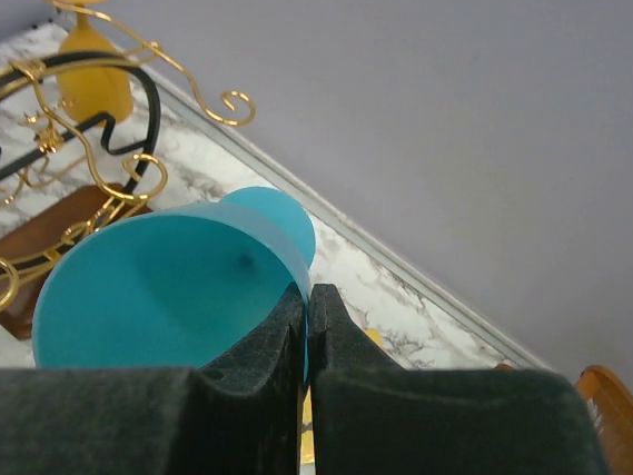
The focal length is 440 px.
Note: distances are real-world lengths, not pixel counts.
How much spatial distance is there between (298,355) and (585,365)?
70.8cm

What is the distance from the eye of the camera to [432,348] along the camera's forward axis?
25.03 inches

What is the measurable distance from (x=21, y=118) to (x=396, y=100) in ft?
1.734

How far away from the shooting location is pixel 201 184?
663 mm

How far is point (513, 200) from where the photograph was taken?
52.7 centimetres

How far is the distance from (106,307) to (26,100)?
0.648 metres

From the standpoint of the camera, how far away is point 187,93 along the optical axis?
73.7 cm

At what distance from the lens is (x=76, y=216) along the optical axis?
56.9 cm

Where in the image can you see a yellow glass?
(98,92)

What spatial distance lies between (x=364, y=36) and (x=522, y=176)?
0.799 feet

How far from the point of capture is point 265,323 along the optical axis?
0.106 meters

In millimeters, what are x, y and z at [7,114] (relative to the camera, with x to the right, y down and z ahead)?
(-439, -175, 631)

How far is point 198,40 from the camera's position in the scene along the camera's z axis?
64.8cm

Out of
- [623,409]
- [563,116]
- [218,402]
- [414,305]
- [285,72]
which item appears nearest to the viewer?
[218,402]

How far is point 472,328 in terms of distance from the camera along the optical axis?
0.672 metres

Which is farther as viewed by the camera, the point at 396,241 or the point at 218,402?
the point at 396,241

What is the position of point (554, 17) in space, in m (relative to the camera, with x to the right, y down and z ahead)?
(0.213, -0.197, 0.380)

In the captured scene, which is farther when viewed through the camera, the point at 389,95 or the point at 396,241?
the point at 396,241
